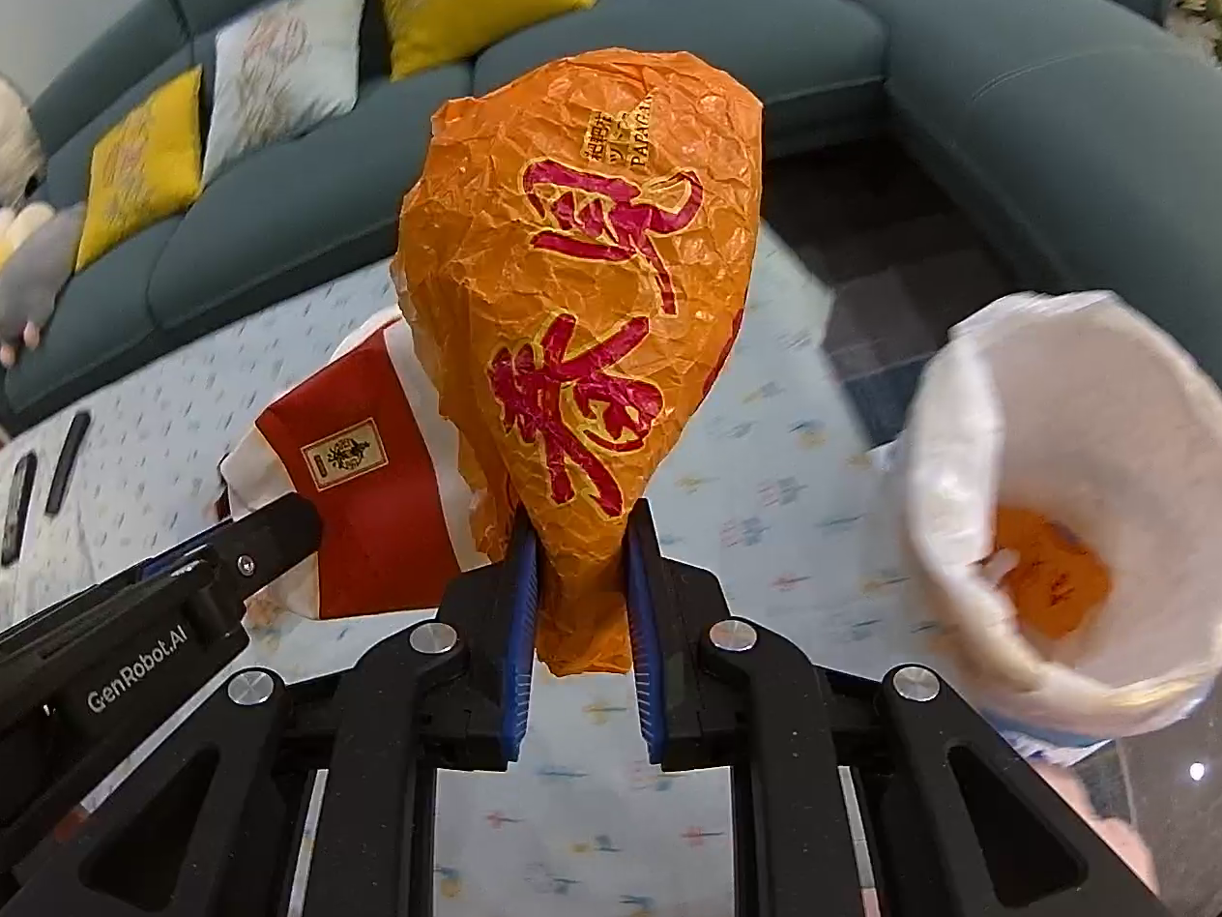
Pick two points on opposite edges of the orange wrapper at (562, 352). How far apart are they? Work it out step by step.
Physical span ≈ 6.3 cm
Edge pixels: (408, 323), (715, 381)
Span in pixels = √((715 − 408)² + (381 − 323)²) = 312 px
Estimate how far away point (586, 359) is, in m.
0.11
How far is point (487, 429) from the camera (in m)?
0.12
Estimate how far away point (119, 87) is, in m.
1.16
